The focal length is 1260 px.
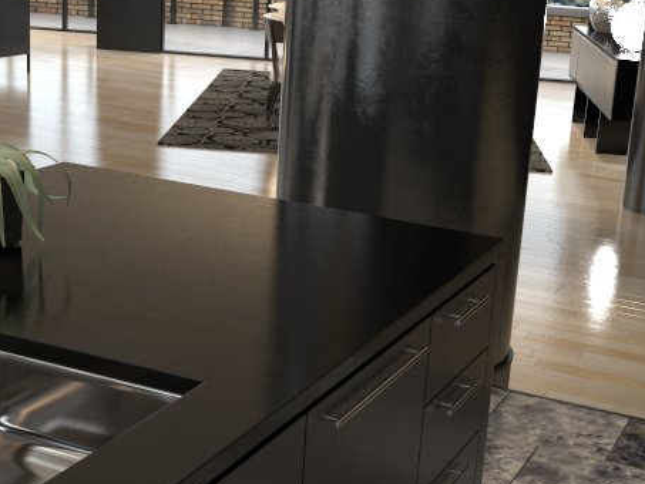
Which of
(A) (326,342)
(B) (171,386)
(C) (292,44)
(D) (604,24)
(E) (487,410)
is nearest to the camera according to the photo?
(B) (171,386)

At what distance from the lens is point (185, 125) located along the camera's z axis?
9.31 meters

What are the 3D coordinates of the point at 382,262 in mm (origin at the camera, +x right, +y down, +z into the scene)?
(121, 42, 2522)

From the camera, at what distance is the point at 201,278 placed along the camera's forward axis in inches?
92.6

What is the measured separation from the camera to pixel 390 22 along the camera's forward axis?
3808 millimetres

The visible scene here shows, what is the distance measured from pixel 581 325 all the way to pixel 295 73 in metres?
2.19

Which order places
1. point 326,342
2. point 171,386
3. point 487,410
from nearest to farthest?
1. point 171,386
2. point 326,342
3. point 487,410

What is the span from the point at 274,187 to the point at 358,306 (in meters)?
5.48

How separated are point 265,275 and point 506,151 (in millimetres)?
1870

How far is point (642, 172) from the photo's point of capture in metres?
7.57

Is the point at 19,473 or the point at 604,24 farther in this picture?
the point at 604,24

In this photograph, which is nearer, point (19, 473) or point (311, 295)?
point (19, 473)

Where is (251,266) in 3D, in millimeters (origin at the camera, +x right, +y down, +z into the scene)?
(-137, 49, 2441)

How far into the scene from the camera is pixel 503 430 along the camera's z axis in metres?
3.84

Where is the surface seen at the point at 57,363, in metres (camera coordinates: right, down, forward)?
(-0.42, 0.19, 1.99)

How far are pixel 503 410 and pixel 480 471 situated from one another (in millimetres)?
1117

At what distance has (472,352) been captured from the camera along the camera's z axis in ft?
8.70

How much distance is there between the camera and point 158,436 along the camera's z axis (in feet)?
5.51

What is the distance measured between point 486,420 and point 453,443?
24 cm

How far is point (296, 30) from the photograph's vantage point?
12.9 ft

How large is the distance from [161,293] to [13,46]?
9.29 metres

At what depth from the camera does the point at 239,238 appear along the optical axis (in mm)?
2631

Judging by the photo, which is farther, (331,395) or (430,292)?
(430,292)
